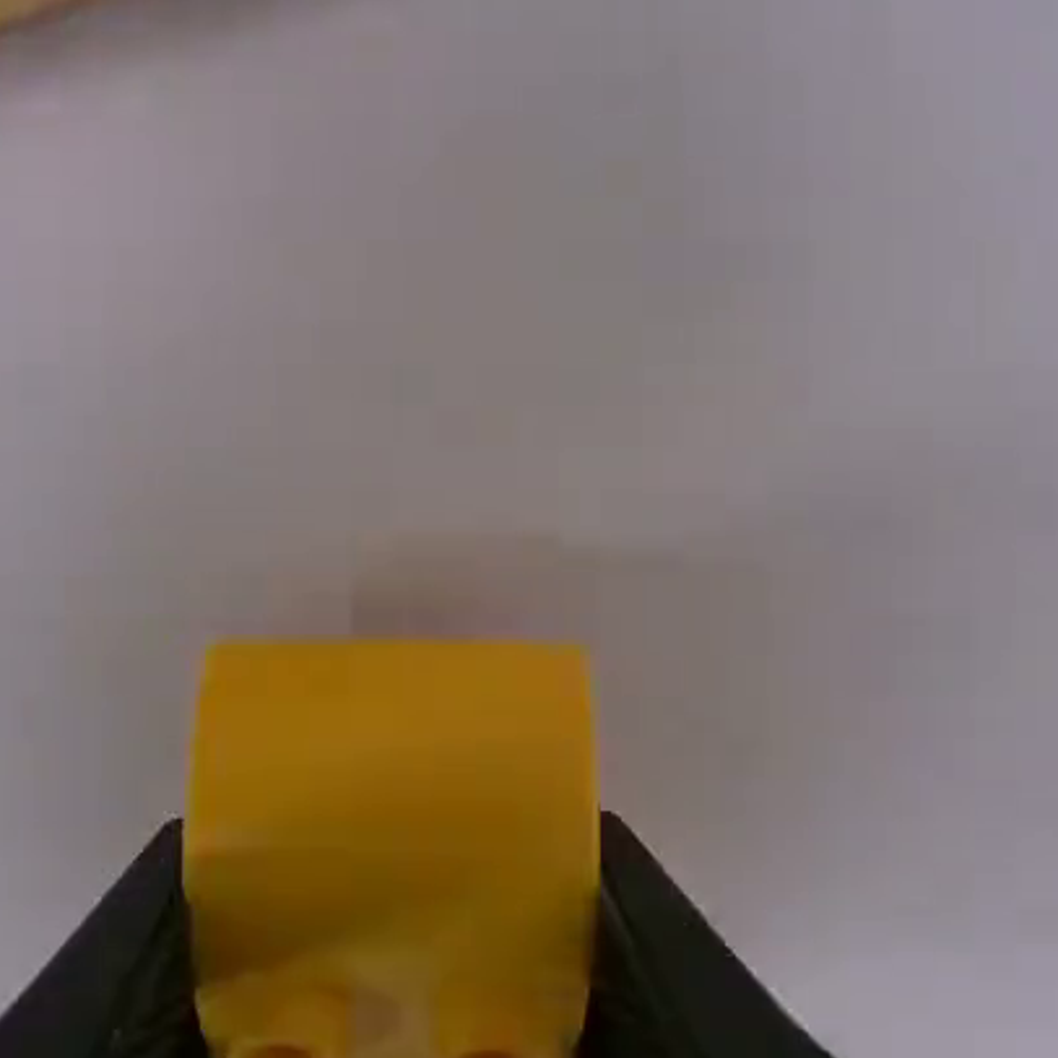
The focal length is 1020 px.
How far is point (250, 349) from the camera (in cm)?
9.2
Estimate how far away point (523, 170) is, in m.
0.086
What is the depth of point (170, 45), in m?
0.081
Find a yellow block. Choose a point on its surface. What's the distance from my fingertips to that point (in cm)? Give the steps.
Where the fingertips would meet: at (403, 874), depth ≈ 9.5 cm
Yellow block: at (396, 820), depth ≈ 7.8 cm
Ahead = object depth − fingertip depth = 7.8 − 9.5 = -1.7 cm
Right of the fingertips ≈ -0.1 cm
Down from the fingertips ≈ -1.0 cm
Straight-line distance = √(ahead² + right² + down²) = √((-1.7)² + (-0.1)² + (-1.0)²) = 2.0 cm
